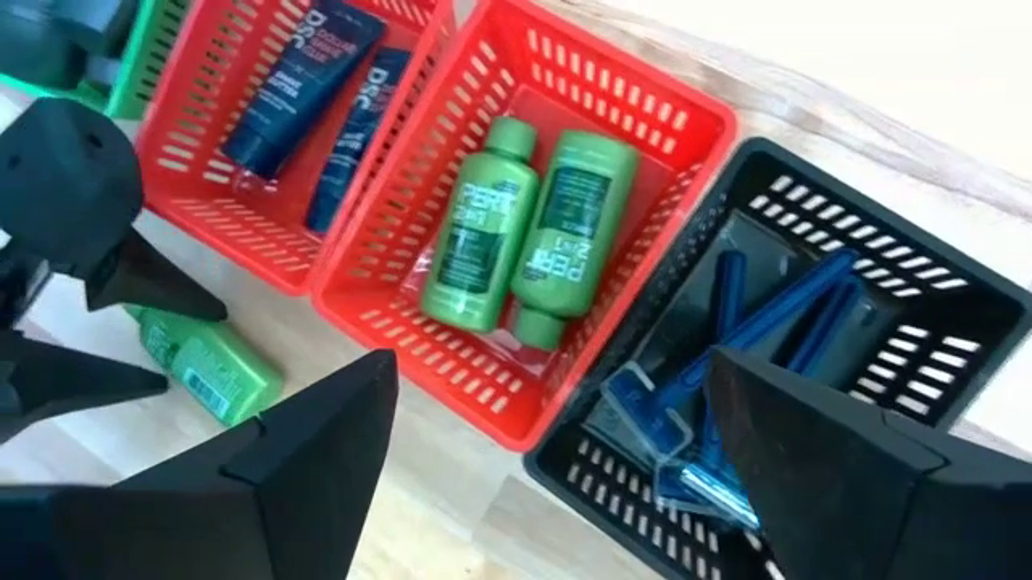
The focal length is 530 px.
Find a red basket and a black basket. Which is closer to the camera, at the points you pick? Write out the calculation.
Red basket: at (528, 70), depth ≈ 24.7 cm
Black basket: at (961, 311), depth ≈ 19.1 cm
Compare the depths: 19.1 < 24.7
Closer: black basket
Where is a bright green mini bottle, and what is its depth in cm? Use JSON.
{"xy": [205, 356], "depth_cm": 27.4}
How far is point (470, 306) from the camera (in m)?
0.238
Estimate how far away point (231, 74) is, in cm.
26.4
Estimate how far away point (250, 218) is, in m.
0.281
